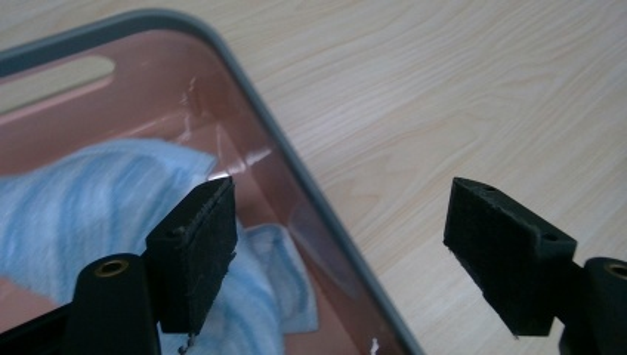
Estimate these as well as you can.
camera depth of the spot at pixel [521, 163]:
11.2 in
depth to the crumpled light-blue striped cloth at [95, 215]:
5.4 in
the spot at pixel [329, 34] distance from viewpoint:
11.6 in
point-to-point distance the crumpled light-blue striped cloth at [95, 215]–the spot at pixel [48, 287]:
1.4 in
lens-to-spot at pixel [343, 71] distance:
11.2 in
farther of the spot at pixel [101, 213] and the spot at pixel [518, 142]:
the spot at pixel [518, 142]
